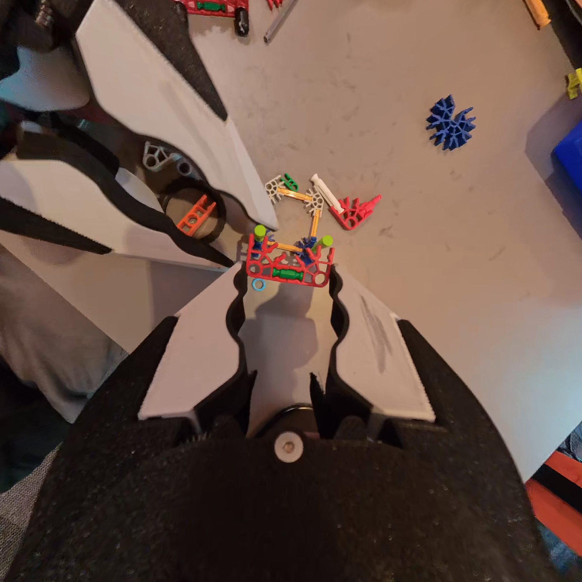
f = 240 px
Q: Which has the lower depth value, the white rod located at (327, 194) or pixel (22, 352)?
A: The white rod located at (327, 194)
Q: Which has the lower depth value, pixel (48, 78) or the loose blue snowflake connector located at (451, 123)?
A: Pixel (48, 78)
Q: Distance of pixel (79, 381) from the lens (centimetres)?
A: 26.9 centimetres
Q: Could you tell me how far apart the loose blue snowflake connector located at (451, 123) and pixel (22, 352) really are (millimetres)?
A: 415 millimetres
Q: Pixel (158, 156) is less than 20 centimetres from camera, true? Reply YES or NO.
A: YES
